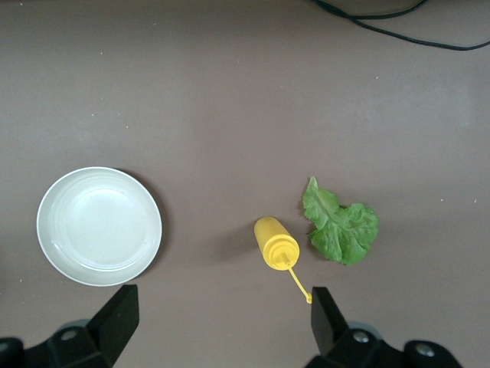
Query: If this image were split down the middle into two tiles, which tile would lack the green lettuce leaf, right or left?
Result: left
Query: If the gripper needs to retreat from the green lettuce leaf, does it go left or right from the camera's viewpoint?
Result: left
